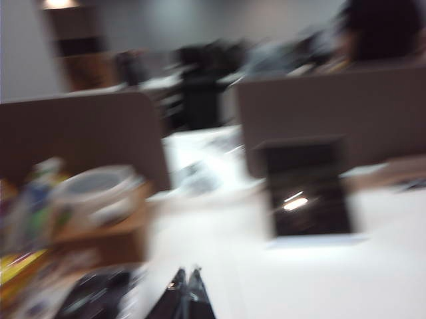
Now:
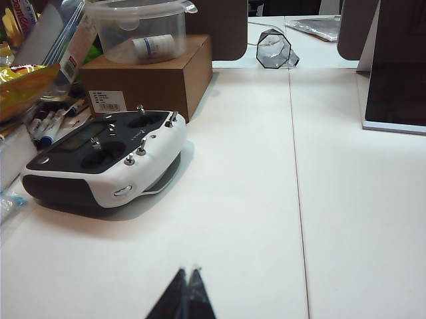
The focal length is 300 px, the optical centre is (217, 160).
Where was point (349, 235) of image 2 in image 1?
out of view
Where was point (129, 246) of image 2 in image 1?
out of view
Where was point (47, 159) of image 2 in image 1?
out of view
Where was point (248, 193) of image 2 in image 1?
out of view
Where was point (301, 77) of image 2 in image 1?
[220, 200]
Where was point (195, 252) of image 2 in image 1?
out of view
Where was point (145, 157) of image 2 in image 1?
out of view
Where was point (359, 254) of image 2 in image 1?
out of view
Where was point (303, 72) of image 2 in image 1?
[220, 197]
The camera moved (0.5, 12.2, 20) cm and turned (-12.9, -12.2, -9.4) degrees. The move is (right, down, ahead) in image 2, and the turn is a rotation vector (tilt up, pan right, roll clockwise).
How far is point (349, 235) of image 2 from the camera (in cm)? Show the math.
In image 1: out of view, so can't triangulate
Depth by eye ≈ 30.0 cm
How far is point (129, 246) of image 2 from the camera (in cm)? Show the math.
In image 1: out of view, so can't triangulate
Depth by eye ≈ 30.4 cm
